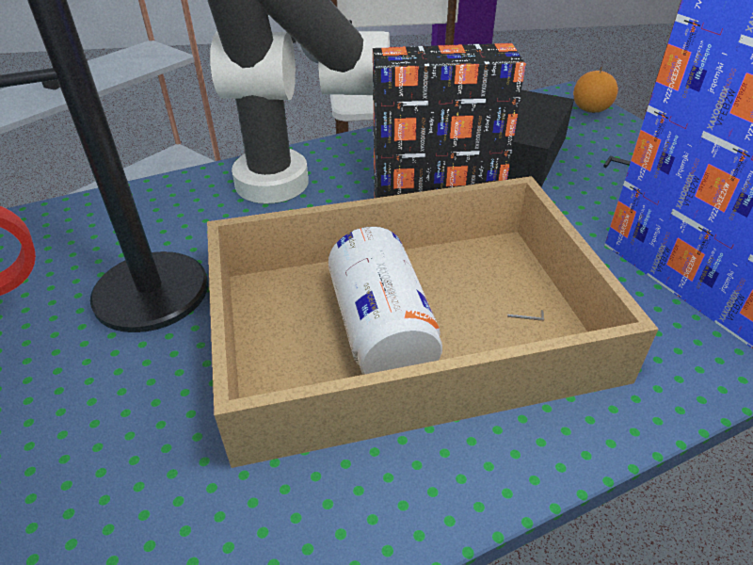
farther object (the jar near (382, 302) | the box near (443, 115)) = box
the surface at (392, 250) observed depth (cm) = 58.4
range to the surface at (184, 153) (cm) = 175.9
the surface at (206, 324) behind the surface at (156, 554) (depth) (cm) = 18.2
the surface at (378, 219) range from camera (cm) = 67.4
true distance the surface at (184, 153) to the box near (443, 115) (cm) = 130.0
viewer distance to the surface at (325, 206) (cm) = 65.6
